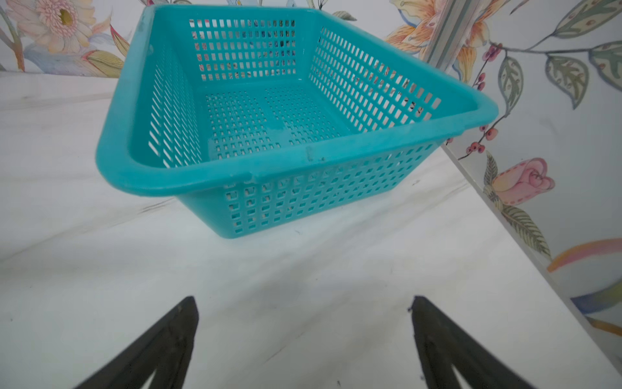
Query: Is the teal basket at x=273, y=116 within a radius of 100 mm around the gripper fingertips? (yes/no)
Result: No.
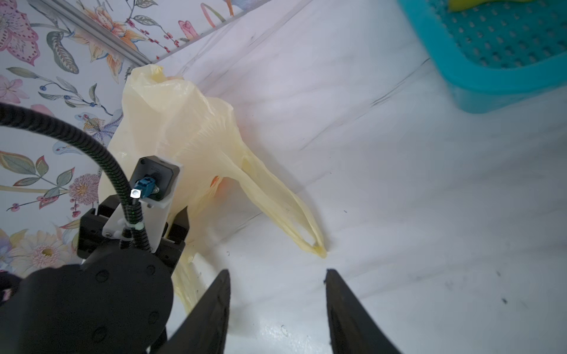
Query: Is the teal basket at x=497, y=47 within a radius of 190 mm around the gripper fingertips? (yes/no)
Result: No.
